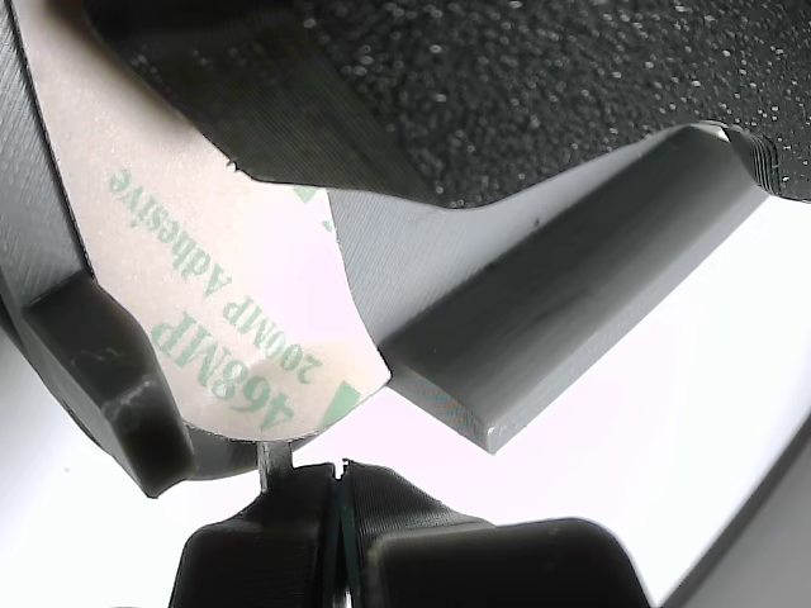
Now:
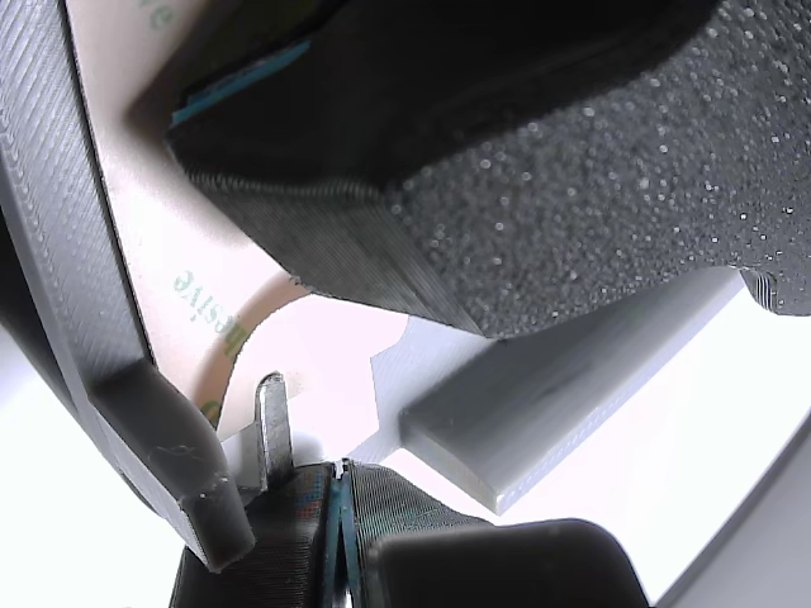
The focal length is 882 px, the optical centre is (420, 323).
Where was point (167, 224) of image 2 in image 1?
[99, 117]
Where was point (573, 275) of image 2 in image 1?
[535, 122]
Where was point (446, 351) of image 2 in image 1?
[428, 276]
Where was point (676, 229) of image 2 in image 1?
[648, 65]
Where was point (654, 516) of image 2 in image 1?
[677, 488]
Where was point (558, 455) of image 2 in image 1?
[555, 385]
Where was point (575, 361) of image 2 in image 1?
[571, 286]
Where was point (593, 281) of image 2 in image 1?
[560, 132]
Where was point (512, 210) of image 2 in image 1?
[447, 27]
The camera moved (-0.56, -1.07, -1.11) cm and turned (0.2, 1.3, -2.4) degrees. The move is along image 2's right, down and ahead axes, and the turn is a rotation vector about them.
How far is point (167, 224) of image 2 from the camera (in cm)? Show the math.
Match in image 1: (99, 117)
Lens distortion: too large to triangulate
Estimated depth: about 8.7 cm
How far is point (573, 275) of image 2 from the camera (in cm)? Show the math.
Match in image 1: (535, 122)
Lens distortion: small
With the camera's turn undone = (535, 122) rotated by (-0.2, -1.3, 2.4) degrees = (523, 130)
Shift in y = 130 - 275 = -145 px
Pixels from centre = 130 - 323 = -193 px
Depth = (focal length * move down - pixels from centre * move ahead) / shift = (882 * (-1.07) - (-193) * (-1.11)) / (-145) = (-943.74 - 214.23) / (-145) = -1157.97 / (-145) = 8.0 cm
